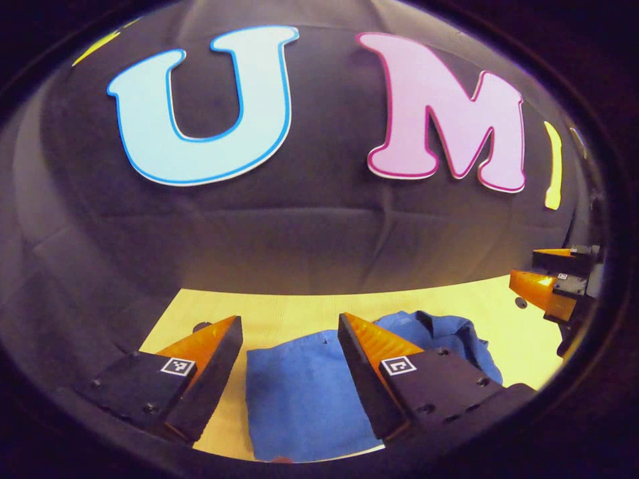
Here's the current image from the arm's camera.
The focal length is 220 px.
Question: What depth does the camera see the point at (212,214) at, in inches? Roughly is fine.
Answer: 12 inches

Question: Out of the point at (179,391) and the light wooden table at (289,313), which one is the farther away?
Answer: the light wooden table at (289,313)

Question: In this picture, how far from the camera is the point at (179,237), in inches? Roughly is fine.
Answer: 13 inches

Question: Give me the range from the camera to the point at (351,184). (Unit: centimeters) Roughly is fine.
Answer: 29 centimeters

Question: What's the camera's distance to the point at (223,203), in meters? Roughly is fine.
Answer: 0.29 meters

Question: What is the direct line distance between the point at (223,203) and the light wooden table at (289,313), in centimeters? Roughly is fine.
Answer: 29 centimeters

